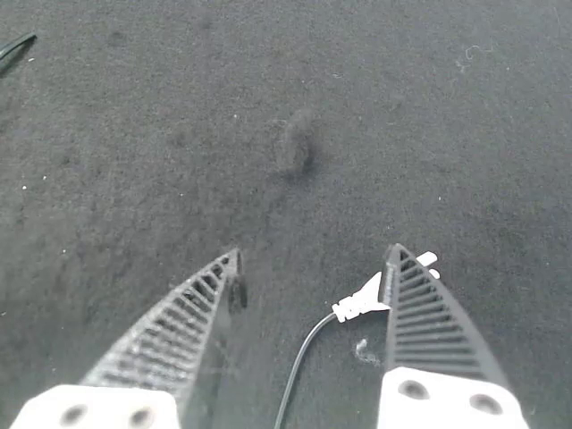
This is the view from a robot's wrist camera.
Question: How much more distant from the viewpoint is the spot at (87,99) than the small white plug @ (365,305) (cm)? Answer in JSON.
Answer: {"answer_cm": 4.5}

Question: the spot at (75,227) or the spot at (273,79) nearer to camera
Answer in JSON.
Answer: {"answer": "spot at (75,227)"}

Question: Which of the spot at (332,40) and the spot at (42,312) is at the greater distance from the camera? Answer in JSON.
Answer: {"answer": "spot at (332,40)"}

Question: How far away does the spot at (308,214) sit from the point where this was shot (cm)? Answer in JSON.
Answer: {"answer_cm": 21.2}

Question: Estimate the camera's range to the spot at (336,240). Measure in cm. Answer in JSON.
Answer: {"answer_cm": 20.7}

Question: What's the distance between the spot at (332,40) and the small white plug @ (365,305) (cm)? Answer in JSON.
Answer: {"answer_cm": 16.6}

